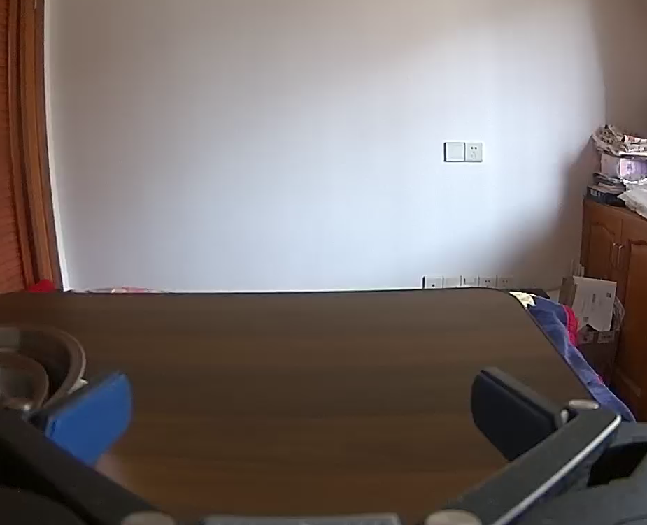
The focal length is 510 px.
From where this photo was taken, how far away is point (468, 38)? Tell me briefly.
About 202 cm from the camera.

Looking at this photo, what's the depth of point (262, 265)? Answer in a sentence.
The camera is 236 cm from point (262, 265).

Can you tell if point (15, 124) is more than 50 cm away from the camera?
Yes.

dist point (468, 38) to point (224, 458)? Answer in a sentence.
It comes to 215 cm.

